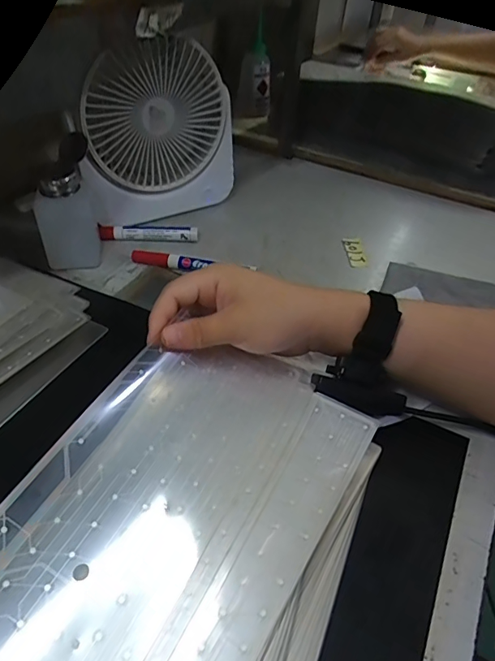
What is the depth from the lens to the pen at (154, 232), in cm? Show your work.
Edge pixels: (98, 232), (198, 234)
Actual size parallel to the image plane ≈ 11.8 cm
Size in pixels = √((198 - 98)² + (234 - 232)²) = 100 px
Focal length ≈ 460 px
Depth = focal length × actual size / size in pixels = 460 × 11.8 / 100 = 54.3 cm
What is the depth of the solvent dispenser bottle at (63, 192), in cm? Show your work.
Edge pixels: (68, 132), (86, 268)
Actual size parallel to the image plane ≈ 14.5 cm
Size in pixels = √((86 - 68)² + (268 - 132)²) = 137 px
Depth = focal length × actual size / size in pixels = 460 × 14.5 / 137 = 48.7 cm
